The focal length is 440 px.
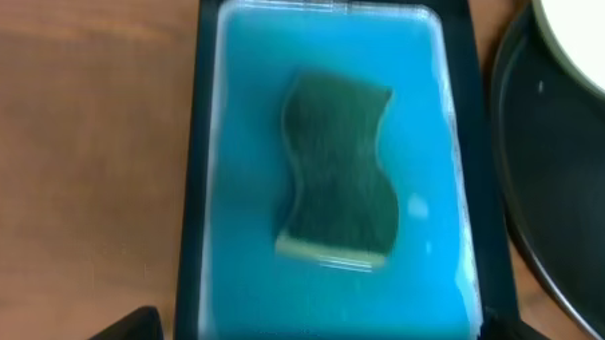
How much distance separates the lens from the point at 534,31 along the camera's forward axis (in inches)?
13.70

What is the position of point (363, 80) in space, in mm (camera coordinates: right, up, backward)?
(45, 65, -318)

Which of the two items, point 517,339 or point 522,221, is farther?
point 522,221

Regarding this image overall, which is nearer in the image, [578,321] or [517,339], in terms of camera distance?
[517,339]

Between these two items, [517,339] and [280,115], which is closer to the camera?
[517,339]

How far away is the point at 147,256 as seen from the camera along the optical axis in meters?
0.269

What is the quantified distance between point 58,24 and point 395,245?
0.283m

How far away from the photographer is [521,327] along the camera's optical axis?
79 millimetres

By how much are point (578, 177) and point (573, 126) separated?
0.136 ft

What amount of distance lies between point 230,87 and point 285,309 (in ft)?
0.506

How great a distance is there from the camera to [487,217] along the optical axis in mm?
279

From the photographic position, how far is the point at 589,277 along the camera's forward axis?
0.284 m

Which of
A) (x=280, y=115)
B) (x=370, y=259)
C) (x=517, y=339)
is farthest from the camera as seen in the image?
(x=280, y=115)

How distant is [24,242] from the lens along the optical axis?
0.265 metres

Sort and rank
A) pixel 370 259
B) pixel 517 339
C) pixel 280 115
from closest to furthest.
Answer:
pixel 517 339 < pixel 370 259 < pixel 280 115

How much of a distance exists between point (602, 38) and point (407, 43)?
0.158 metres

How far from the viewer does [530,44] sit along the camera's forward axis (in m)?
0.344

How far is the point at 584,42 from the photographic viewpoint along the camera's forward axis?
32.9 centimetres

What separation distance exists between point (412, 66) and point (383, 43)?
0.029m

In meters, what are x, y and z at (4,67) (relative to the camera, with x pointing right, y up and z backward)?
(-0.202, 0.069, -0.303)

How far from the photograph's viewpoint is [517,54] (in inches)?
13.37

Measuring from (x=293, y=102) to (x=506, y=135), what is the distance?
0.161m

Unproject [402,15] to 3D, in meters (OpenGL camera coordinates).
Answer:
(0.078, 0.120, -0.337)
